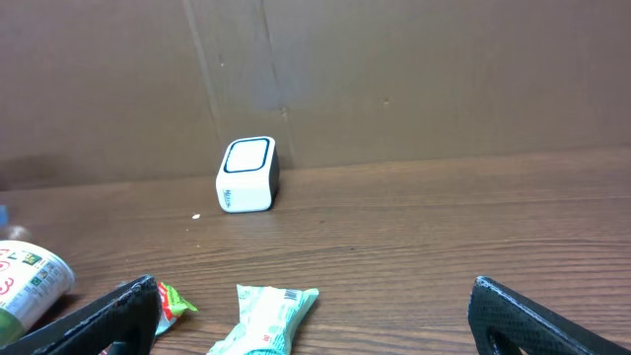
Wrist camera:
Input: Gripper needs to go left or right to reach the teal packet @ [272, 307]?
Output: left
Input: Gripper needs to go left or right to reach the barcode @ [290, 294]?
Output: left
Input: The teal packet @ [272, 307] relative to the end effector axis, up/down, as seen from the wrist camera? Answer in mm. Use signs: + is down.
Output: 156
